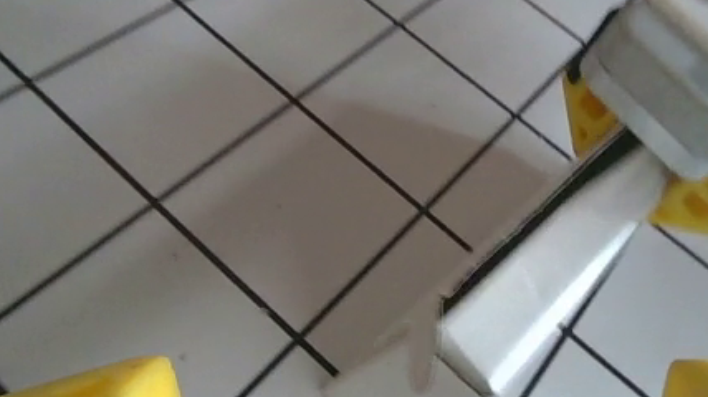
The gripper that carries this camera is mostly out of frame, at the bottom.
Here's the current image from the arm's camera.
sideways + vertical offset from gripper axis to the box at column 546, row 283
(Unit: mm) 40 mm to the right; 53 mm down.
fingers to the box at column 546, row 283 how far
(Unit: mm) Roughly 115 mm.
